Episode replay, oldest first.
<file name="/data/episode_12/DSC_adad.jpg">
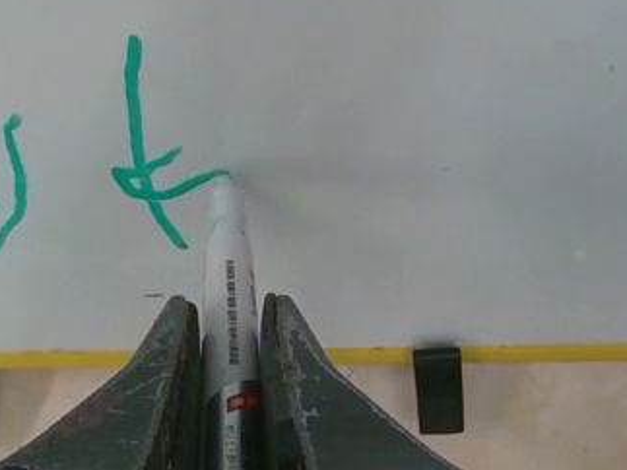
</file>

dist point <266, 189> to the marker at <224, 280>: 6.8 centimeters
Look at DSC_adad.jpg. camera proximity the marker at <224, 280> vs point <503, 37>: the marker at <224, 280>
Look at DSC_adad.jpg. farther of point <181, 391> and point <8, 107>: point <8, 107>
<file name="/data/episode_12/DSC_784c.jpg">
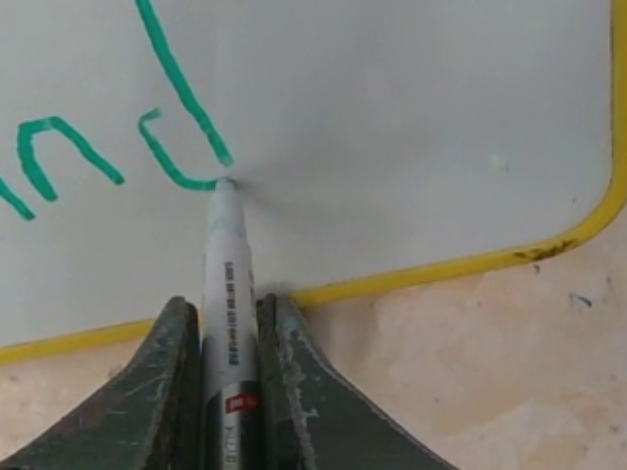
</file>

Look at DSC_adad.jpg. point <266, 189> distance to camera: 21.0 centimeters
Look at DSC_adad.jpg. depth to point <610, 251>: 21.8 centimeters
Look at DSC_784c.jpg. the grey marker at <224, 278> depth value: 14.6 centimeters
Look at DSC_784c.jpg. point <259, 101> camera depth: 18.2 centimeters
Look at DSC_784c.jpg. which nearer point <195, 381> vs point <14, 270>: point <195, 381>
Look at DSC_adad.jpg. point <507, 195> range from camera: 20.8 centimeters
